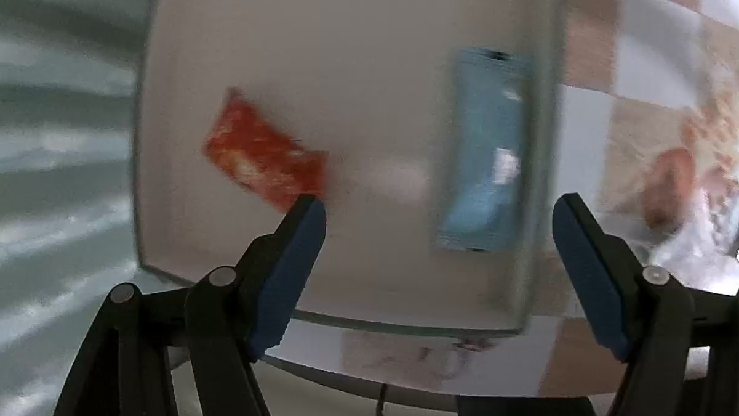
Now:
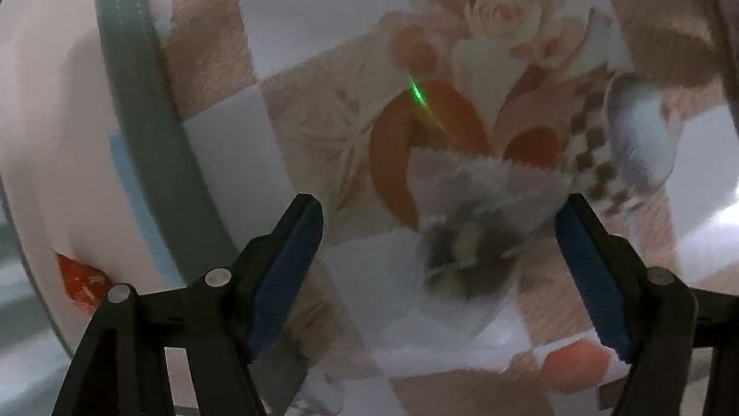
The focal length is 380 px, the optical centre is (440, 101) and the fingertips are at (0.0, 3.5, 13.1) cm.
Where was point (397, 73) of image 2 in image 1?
[677, 137]
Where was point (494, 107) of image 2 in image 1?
[700, 175]
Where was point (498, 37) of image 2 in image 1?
[713, 144]
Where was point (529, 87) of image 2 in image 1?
[714, 173]
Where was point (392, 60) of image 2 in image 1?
[678, 130]
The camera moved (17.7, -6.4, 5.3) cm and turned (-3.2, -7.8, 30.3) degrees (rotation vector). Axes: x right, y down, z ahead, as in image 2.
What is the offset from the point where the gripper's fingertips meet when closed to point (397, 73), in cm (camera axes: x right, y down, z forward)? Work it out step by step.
Match in image 1: (677, 137)
Lens distortion: too large to triangulate
Estimated depth ≈ 12.8 cm
Right of the camera = (x − centre x) × depth / focal length = (397 − 440) × 12.8 / 380 = -1.4 cm
Down from the camera = (y − centre y) × depth / focal length = (73 − 101) × 12.8 / 380 = -0.9 cm
Offset = (right, down, depth) − fingertips = (-1.4, -0.9, 12.8) − (0.0, 3.5, 13.1) = (-1.4, -4.4, -0.3) cm
Would the fingertips close on that exact spot? no
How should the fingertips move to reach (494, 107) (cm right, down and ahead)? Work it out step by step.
Match in image 1: (700, 175)
Lens distortion: too large to triangulate
Estimated depth ≈ 12.5 cm
Right of the camera = (x − centre x) × depth / focal length = (494 − 440) × 12.5 / 380 = 1.8 cm
Down from the camera = (y − centre y) × depth / focal length = (107 − 101) × 12.5 / 380 = 0.2 cm
Offset = (right, down, depth) − fingertips = (1.8, 0.2, 12.5) − (0.0, 3.5, 13.1) = (1.8, -3.3, -0.6) cm
Would the fingertips close on that exact spot? no
